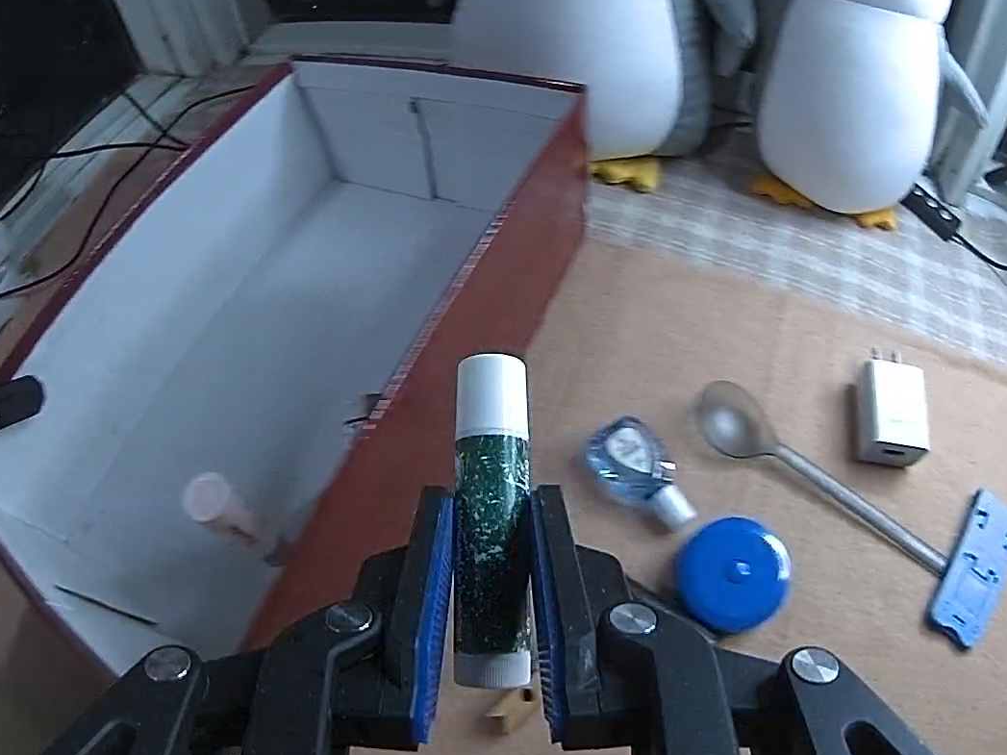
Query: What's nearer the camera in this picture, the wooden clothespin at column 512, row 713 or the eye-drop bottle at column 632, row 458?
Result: the wooden clothespin
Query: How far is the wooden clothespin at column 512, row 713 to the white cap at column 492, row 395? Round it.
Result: 15 cm
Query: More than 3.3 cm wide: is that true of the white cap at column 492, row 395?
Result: no
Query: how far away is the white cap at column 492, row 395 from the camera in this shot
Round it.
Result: 13 cm
